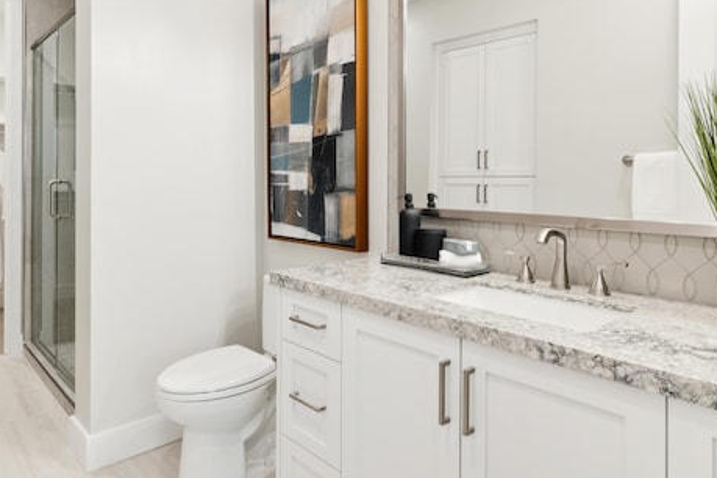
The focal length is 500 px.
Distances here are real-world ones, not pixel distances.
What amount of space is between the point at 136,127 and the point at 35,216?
154 cm

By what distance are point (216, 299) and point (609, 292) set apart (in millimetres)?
1720

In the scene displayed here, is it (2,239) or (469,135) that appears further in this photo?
(2,239)

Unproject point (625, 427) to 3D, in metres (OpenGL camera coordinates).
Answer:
(0.45, -0.32, -0.93)

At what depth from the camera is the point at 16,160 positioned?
10.1 ft

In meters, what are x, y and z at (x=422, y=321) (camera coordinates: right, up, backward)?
(0.14, -0.19, -1.21)

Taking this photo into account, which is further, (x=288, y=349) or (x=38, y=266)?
(x=38, y=266)

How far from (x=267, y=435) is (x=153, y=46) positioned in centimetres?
178

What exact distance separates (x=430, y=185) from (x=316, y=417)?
35.1 inches

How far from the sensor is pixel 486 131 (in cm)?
170

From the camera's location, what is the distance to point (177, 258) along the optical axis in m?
2.28

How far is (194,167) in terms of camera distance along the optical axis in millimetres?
2303

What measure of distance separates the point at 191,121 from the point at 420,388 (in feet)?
5.43

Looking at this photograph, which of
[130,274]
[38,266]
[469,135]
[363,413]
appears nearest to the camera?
[363,413]

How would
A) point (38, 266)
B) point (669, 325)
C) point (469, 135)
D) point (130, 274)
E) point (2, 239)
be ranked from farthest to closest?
point (2, 239), point (38, 266), point (130, 274), point (469, 135), point (669, 325)

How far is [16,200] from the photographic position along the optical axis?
10.1 feet

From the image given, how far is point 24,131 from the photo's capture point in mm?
3083

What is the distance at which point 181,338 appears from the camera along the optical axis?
2329 mm

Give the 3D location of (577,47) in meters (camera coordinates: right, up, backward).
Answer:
(0.63, 0.55, -1.47)

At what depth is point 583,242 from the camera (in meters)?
1.54

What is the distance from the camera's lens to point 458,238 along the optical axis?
72.7 inches

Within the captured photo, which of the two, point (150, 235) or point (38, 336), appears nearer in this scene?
point (150, 235)

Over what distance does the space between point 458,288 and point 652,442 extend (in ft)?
2.13
